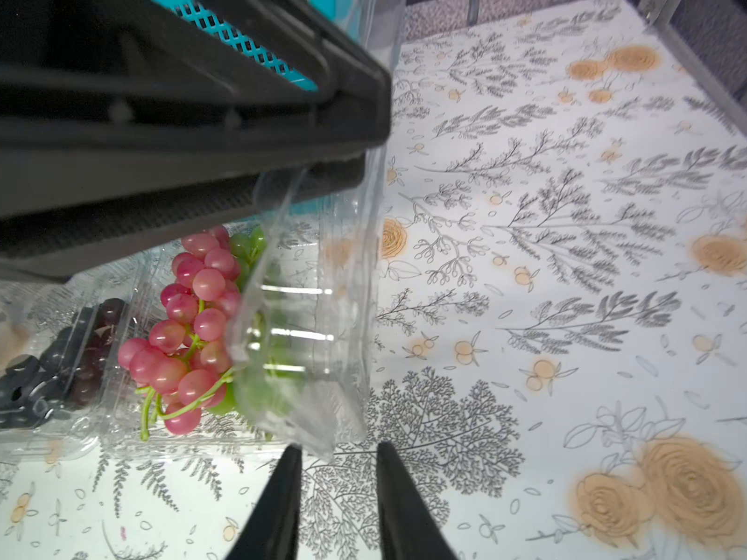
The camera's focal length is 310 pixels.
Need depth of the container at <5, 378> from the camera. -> Approximately 9.1 in.
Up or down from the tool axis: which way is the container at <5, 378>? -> Move the gripper down.
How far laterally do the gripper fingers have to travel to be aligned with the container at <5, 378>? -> That's 9.7 in to the left.
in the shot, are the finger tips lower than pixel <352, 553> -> No.
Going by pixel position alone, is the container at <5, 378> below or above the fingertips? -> In the photo, the container at <5, 378> is above the fingertips.
